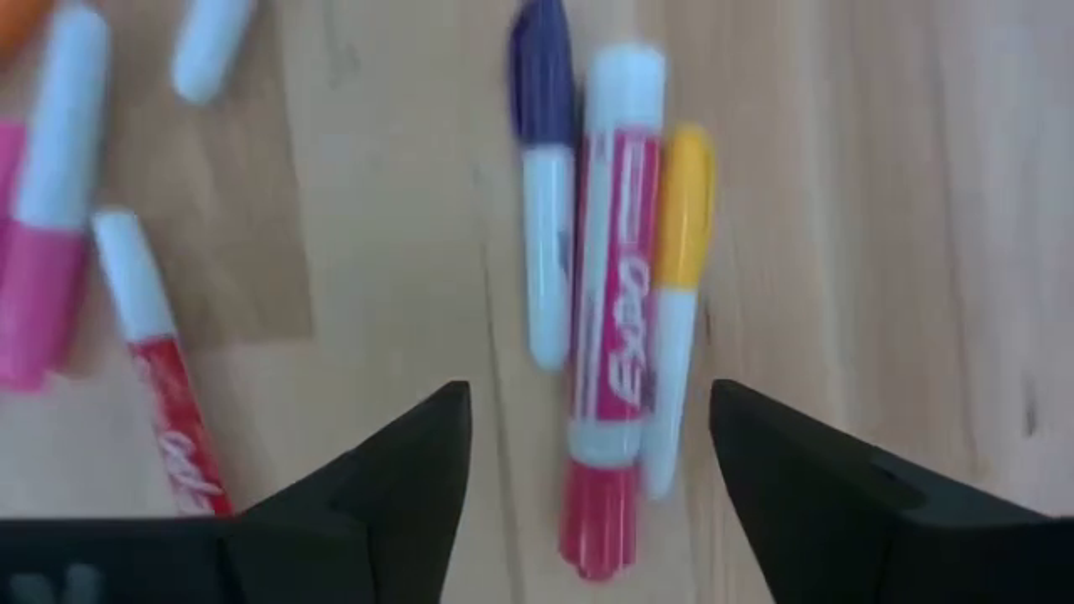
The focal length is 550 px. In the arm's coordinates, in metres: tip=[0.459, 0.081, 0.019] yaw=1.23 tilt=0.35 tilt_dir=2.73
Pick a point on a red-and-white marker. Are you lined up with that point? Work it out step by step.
Red-and-white marker: pixel (608, 336)
Going straight down, the gripper lands at: (585, 388)
Gap right in the image ≈ 0.004 m
Gap up in the image ≈ 0.012 m
Image right, in the arm's axes = (cos(yaw), sin(yaw)) = (cos(1.23), sin(1.23)) = (0.334, 0.942)
Image up, in the arm's axes = (-sin(yaw), cos(yaw)) = (-0.942, 0.334)
Move = gap right × image right + gap up × image up = 0.004 × (0.334, 0.942) + 0.012 × (-0.942, 0.334) = (-0.010, 0.008) m
Target = tip + move = (0.459, 0.081) + (-0.010, 0.008) = (0.449, 0.089) m
Distance to move = √((-0.010)² + 0.008²) = 0.013 m
Lined up (within 0.02 m)? 0.013 < 0.02, so yes
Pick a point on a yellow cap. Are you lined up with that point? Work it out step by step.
Yellow cap: pixel (675, 287)
Going straight down, the gripper lands at: (585, 388)
Gap right in the image ≈ 0.021 m
Gap up in the image ≈ 0.022 m
Image right, in the arm's axes = (cos(yaw), sin(yaw)) = (cos(1.23), sin(1.23)) = (0.334, 0.942)
Image up, in the arm's axes = (-sin(yaw), cos(yaw)) = (-0.942, 0.334)
Move = gap right × image right + gap up × image up = 0.021 × (0.334, 0.942) + 0.022 × (-0.942, 0.334) = (-0.014, 0.027) m
Target = tip + move = (0.459, 0.081) + (-0.014, 0.027) = (0.445, 0.108) m
Distance to move = √((-0.014)² + 0.027²) = 0.030 m
Lined up (within 0.02 m)? 0.030 ≥ 0.02, so no
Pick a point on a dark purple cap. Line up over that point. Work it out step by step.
Dark purple cap: pixel (542, 81)
Going straight down, the gripper lands at: (585, 388)
Gap right in the image ≈ -0.010 m
Gap up in the image ≈ 0.070 m
Image right, in the arm's axes = (cos(yaw), sin(yaw)) = (cos(1.23), sin(1.23)) = (0.334, 0.942)
Image up, in the arm's axes = (-sin(yaw), cos(yaw)) = (-0.942, 0.334)
Move = gap right × image right + gap up × image up = -0.010 × (0.334, 0.942) + 0.070 × (-0.942, 0.334) = (-0.069, 0.014) m
Target = tip + move = (0.459, 0.081) + (-0.069, 0.014) = (0.390, 0.095) m
Distance to move = √((-0.069)² + 0.014²) = 0.070 m
Lined up before the move (within 0.02 m)? 0.070 ≥ 0.02, so no
